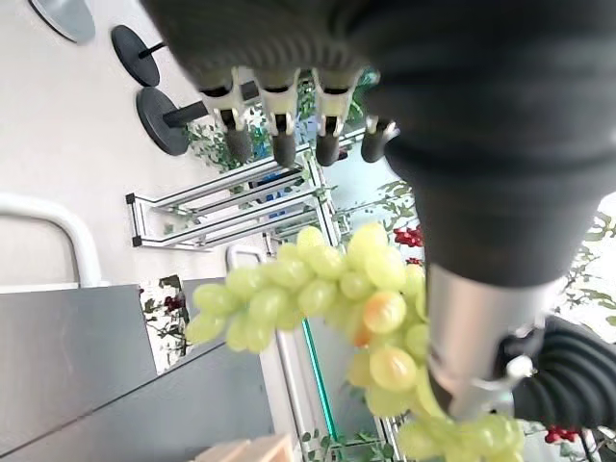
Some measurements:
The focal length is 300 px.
[INFO] how much farther the spot at pixel (x=201, y=215) is than the spot at pixel (x=212, y=309): 1061 mm.
[INFO] closer to camera (the spot at pixel (x=134, y=437) vs the spot at pixel (x=80, y=267)): The spot at pixel (x=134, y=437).
[INFO] the spot at pixel (x=134, y=437) to the spot at pixel (x=80, y=267) straight line: 536 mm.
[INFO] the spot at pixel (x=116, y=154) / the spot at pixel (x=201, y=215) distance: 354 mm.
[INFO] camera-to-spot at pixel (x=385, y=389) distance: 152 mm.
[INFO] farther of the spot at pixel (x=467, y=243) and the spot at pixel (x=116, y=154): The spot at pixel (x=116, y=154).
